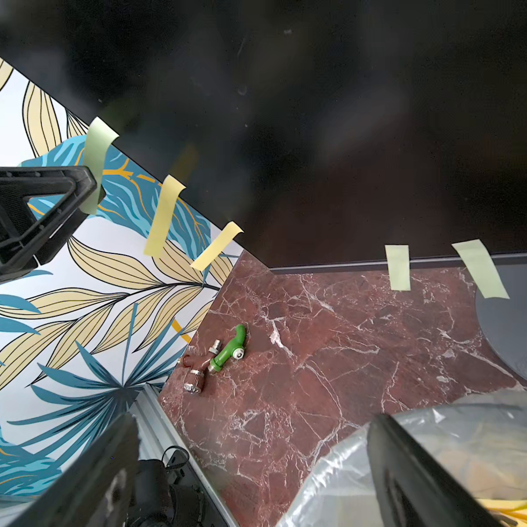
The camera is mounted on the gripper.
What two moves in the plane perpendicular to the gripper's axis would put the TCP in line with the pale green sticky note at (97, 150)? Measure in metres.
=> Shift 0.129 meters left and 0.053 meters up.
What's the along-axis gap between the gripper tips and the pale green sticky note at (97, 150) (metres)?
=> 0.192 meters from the fingertips.
